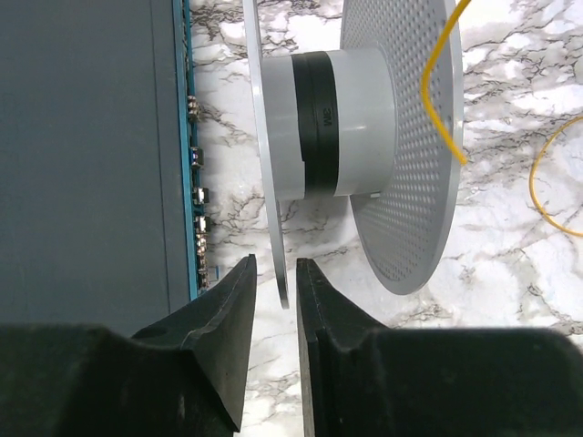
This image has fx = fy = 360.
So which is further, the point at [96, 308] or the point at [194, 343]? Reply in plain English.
Comparing the point at [96, 308] with the point at [194, 343], the object at greater depth is the point at [96, 308].
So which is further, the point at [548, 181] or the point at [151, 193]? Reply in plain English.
Comparing the point at [548, 181] with the point at [151, 193], the object at greater depth is the point at [548, 181].
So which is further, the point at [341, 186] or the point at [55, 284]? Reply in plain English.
Comparing the point at [341, 186] with the point at [55, 284], the object at greater depth is the point at [55, 284].
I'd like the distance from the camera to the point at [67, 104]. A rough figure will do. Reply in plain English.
The point at [67, 104] lies at roughly 10 in from the camera.
